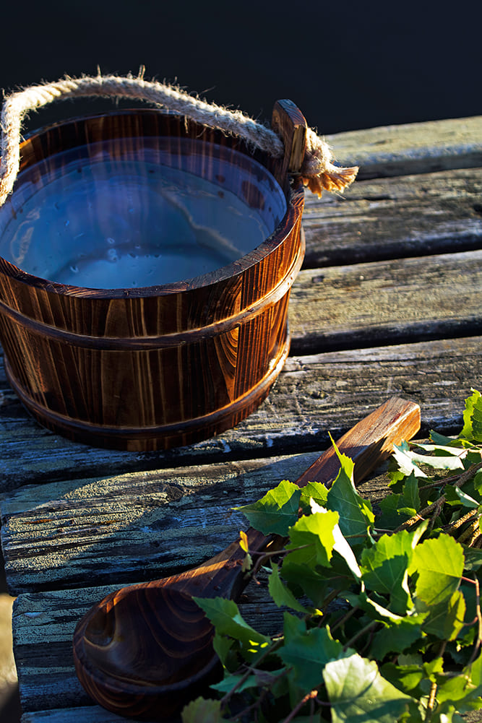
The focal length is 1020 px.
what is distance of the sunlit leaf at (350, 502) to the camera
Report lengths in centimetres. 69.8 centimetres
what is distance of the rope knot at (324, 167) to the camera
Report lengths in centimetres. 84.8 centimetres
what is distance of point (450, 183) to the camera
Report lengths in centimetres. 117.9 centimetres
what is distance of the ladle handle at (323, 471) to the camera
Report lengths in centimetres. 80.0 centimetres
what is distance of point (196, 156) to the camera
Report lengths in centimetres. 93.2 centimetres
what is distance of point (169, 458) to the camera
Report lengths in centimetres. 87.8 centimetres
